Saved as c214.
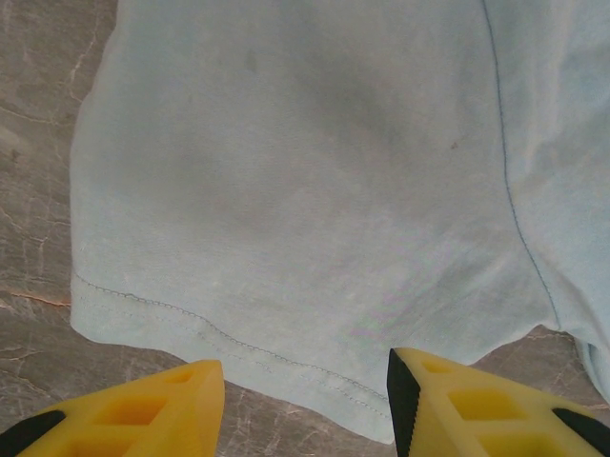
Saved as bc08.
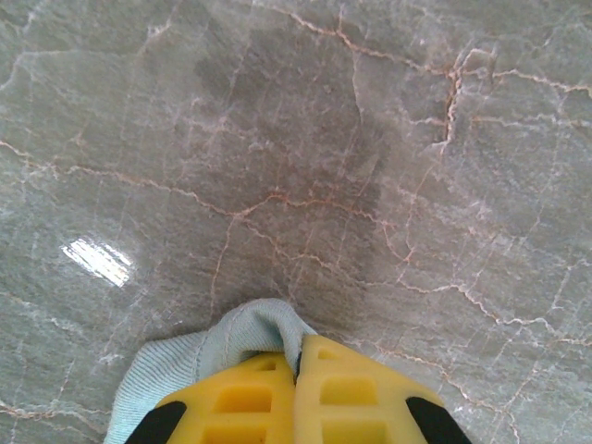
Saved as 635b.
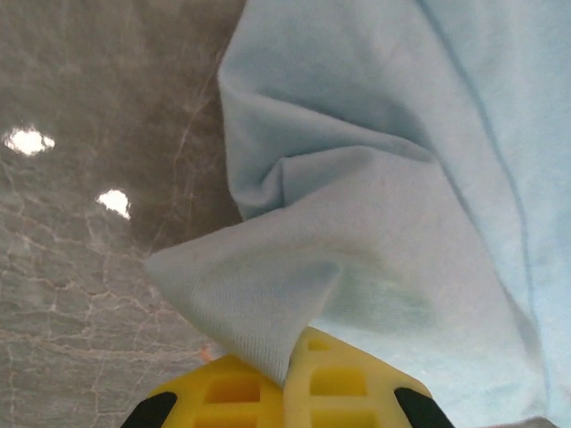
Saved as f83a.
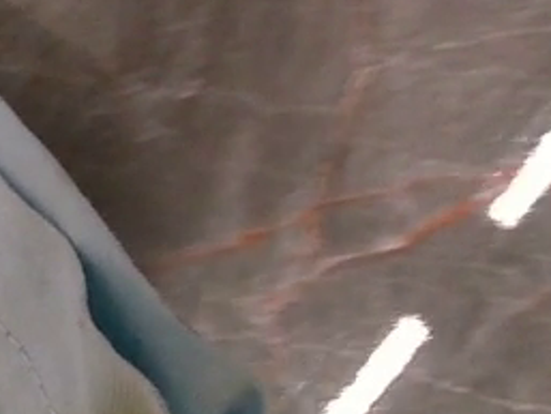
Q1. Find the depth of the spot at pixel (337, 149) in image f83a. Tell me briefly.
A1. Approximately 5.3 inches.

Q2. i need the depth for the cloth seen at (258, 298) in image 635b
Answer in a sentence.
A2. I'd estimate 3.0 inches.

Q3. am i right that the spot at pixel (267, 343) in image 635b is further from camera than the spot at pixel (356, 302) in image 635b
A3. No

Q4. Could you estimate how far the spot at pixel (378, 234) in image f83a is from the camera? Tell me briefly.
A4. Depth: 5.4 inches.

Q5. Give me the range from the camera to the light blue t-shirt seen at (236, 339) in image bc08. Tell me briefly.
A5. Maybe 3.1 inches.

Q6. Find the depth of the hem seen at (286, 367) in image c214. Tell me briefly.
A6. Around 6.2 inches.

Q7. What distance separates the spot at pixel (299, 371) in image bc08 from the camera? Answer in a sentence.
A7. The spot at pixel (299, 371) in image bc08 sits about 2.7 inches away.

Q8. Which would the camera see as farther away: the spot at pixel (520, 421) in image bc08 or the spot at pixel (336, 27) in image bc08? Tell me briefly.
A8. the spot at pixel (520, 421) in image bc08

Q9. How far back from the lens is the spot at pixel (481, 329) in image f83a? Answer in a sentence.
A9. The depth is 5.7 inches.

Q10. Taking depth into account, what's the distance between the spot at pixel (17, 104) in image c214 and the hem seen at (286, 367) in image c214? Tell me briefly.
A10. Best guess: 5.3 inches.

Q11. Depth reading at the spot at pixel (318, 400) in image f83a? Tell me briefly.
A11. Close to 5.7 inches.

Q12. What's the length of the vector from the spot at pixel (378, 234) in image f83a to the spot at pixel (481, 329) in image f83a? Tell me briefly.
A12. Somewhere around 1.0 inches.

